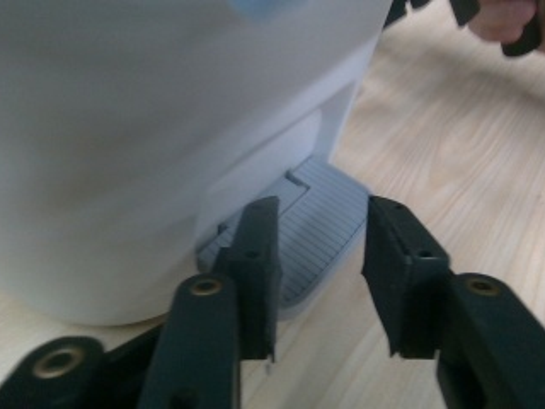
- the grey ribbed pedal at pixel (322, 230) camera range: 4.9 in.
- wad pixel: No wad in this image.
